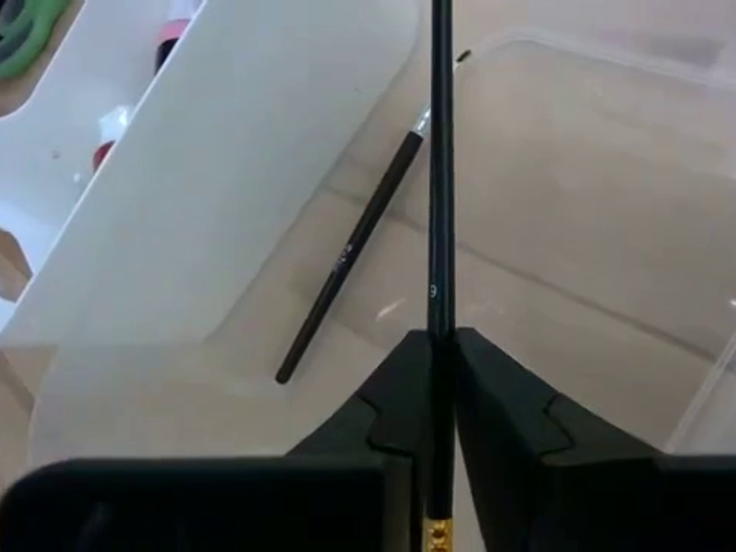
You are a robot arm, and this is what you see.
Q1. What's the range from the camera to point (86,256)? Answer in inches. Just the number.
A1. 6.3

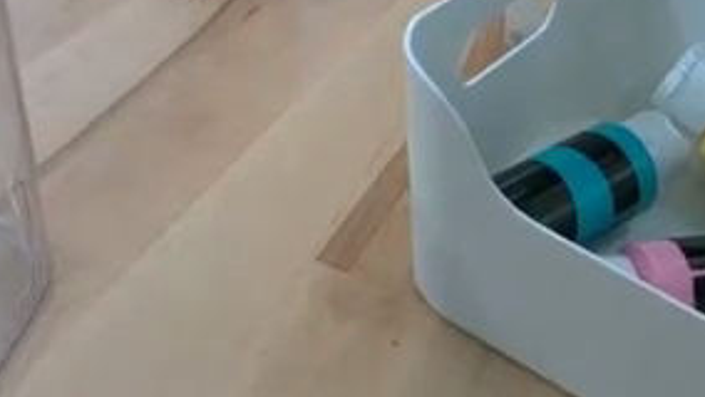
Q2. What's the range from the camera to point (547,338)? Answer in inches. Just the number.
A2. 8.1

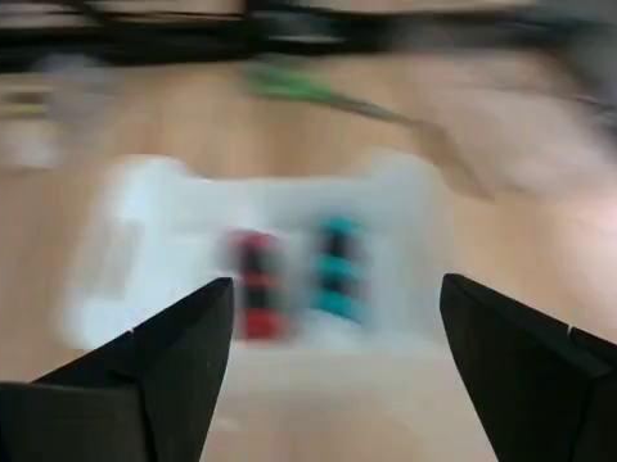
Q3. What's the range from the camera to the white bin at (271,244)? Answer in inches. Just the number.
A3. 12.4

